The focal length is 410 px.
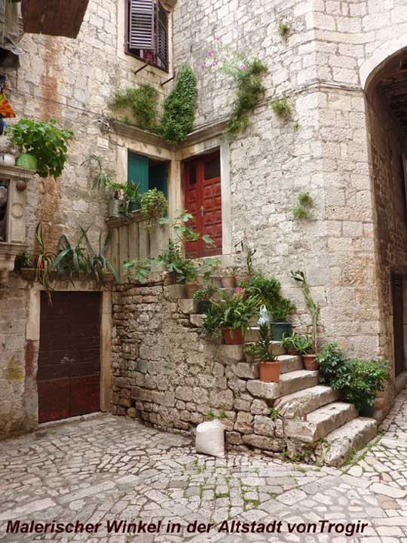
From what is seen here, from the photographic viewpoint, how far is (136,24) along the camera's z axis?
7.45 m

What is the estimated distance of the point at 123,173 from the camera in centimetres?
713

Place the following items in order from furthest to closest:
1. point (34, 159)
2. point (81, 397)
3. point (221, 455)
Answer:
point (81, 397) > point (34, 159) > point (221, 455)

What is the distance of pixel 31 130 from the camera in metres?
5.03

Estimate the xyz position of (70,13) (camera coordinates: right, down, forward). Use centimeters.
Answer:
(-130, -251, 397)

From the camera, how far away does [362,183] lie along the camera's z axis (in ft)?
19.3

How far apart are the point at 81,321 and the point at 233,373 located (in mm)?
2779

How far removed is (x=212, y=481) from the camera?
3688mm

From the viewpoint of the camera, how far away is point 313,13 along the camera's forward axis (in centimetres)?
604

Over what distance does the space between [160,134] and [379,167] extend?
12.9 ft

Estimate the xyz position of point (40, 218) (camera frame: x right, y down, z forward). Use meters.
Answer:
(-2.40, -0.78, 6.00)

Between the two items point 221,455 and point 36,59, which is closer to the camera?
point 221,455

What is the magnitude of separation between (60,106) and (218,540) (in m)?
6.17

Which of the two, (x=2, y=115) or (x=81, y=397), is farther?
(x=81, y=397)

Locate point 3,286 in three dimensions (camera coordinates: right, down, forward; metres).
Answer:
(-2.65, 0.20, 5.39)

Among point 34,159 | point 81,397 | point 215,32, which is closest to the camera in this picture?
point 34,159

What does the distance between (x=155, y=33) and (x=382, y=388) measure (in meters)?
7.13

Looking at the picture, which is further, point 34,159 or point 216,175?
point 216,175

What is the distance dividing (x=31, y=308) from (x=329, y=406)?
13.5 feet

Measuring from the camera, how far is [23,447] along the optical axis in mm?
4902

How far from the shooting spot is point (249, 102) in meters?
6.61

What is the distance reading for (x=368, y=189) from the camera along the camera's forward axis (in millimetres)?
5875

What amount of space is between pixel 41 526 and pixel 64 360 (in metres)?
3.12
